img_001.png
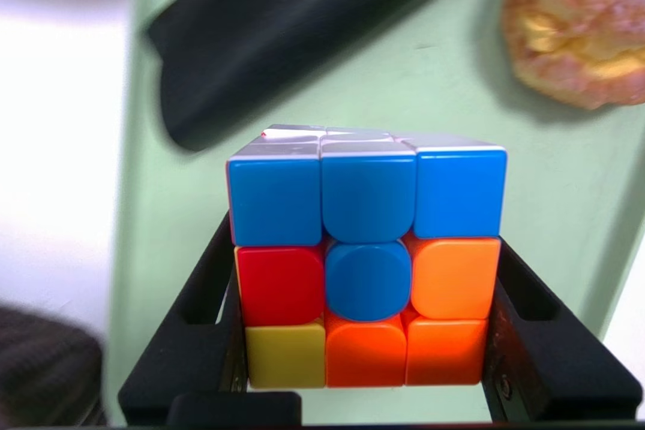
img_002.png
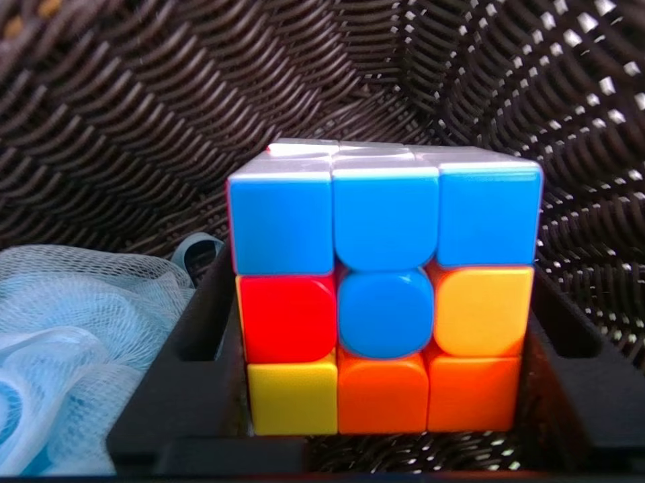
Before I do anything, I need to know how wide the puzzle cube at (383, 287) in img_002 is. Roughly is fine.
~2 cm

